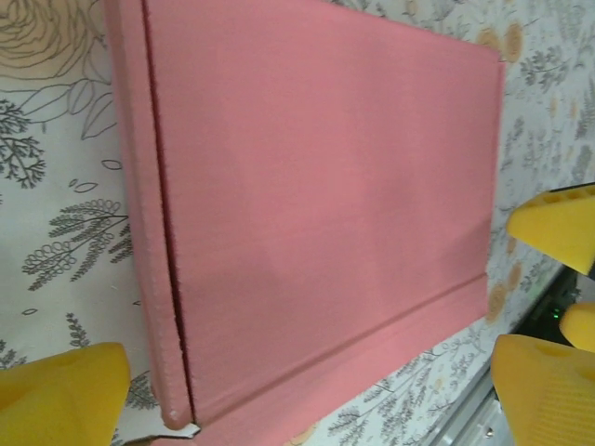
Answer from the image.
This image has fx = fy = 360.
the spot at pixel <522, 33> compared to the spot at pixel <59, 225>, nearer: The spot at pixel <59, 225>
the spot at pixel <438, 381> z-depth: 274 mm
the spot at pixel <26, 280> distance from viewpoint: 103 mm
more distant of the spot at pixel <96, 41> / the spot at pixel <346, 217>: The spot at pixel <346, 217>
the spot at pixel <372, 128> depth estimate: 145 mm
